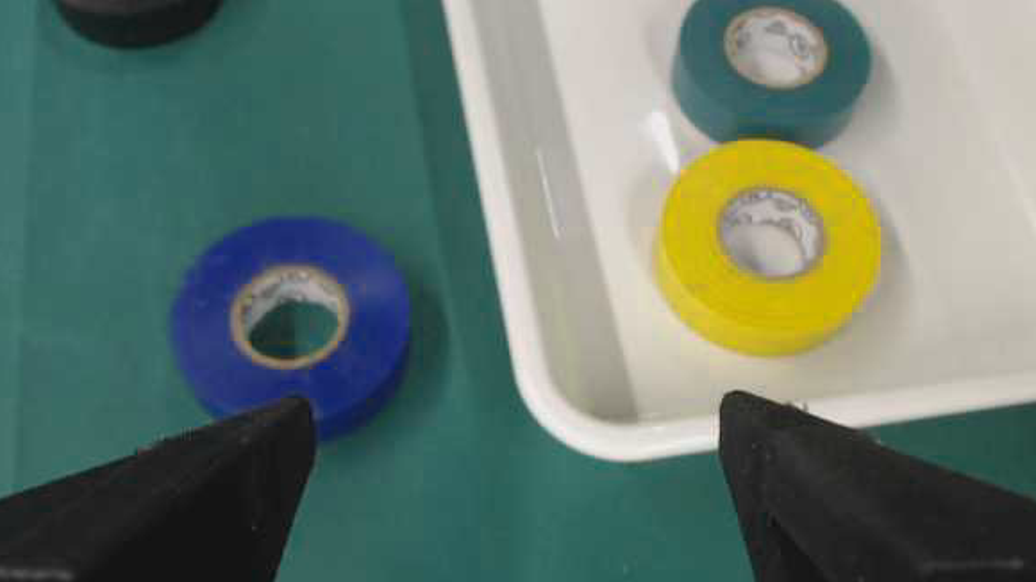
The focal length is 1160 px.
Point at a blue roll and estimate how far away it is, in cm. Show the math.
Pixel: (277, 261)
Opposite edges: (177, 296), (407, 347)
Span in pixels = √((407 - 177)² + (347 - 296)²) = 236 px
Actual span ≈ 7.4 cm
Depth = focal length · actual span / span in pixels = 1160 · 7.4 / 236 = 36.4 cm
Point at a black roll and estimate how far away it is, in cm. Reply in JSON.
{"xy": [150, 8], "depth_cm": 41.6}
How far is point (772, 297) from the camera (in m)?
0.37
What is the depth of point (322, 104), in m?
0.42
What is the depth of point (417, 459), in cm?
36.5
